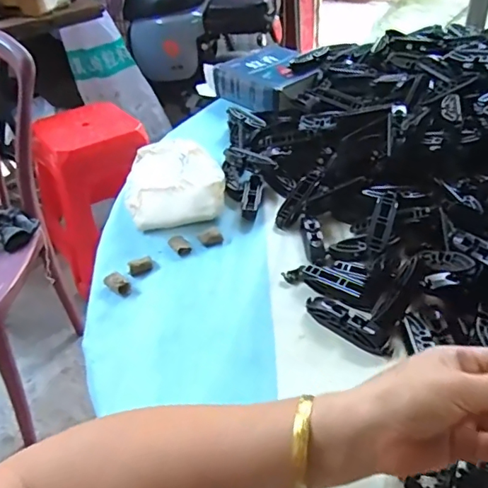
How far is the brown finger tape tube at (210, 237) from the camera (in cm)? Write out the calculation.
Edges: (200, 242), (221, 233)
Physical size ≈ 2.4 cm
Size in the image = √((221 − 200)² + (242 − 233)²) = 23 px
Focal length ≈ 510 px
Distance = focal length × physical size / size in the image = 510 × 2.4 / 23 = 53.2 cm
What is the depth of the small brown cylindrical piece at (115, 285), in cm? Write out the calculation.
Edges: (105, 276), (129, 293)
Physical size ≈ 2.7 cm
Size in the image = √((129 − 105)² + (293 − 276)²) = 29 px
Distance = focal length × physical size / size in the image = 510 × 2.7 / 29 = 47.5 cm
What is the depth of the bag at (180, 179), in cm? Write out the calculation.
Edges: (125, 186), (225, 186)
Physical size ≈ 11.7 cm
Size in the image = 225 − 125 = 100 px
Distance = focal length × physical size / size in the image = 510 × 11.7 / 100 = 59.7 cm
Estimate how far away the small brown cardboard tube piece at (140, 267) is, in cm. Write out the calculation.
Edges: (129, 269), (153, 263)
Physical size ≈ 2.5 cm
Size in the image = √((153 − 129)² + (269 − 263)²) = 25 px
Distance = focal length × physical size / size in the image = 510 × 2.5 / 25 = 51.0 cm
